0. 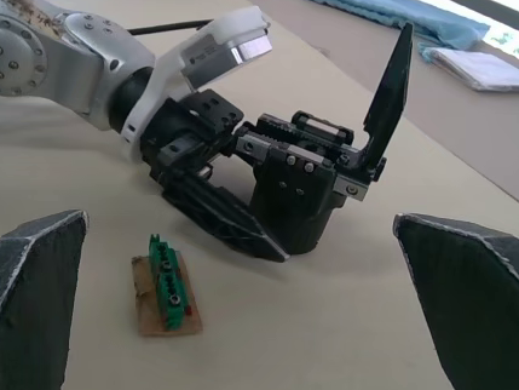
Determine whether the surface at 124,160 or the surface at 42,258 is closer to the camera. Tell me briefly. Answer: The surface at 42,258 is the nearer one.
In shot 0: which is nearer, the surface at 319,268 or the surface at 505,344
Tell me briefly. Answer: It looks like the surface at 505,344 is nearer.
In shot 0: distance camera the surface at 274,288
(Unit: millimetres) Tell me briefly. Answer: It's about 252 mm away.
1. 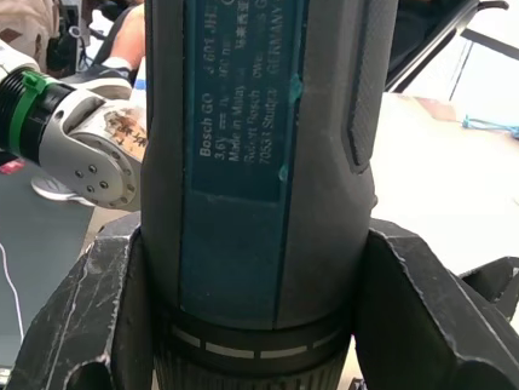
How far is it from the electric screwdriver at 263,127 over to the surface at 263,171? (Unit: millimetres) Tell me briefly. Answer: The distance is about 6 mm.
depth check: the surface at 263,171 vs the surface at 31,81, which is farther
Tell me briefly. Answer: That would be the surface at 31,81.
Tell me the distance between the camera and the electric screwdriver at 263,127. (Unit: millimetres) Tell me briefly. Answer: I'd estimate 63 mm.
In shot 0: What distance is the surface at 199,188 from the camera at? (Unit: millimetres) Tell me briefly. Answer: 261 mm or so.
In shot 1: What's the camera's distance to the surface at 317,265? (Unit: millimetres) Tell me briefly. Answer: Its depth is about 72 mm.
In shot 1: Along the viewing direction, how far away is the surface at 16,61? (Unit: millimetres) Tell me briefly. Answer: Estimated at 280 mm.
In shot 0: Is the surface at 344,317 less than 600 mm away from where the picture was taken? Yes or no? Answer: Yes.
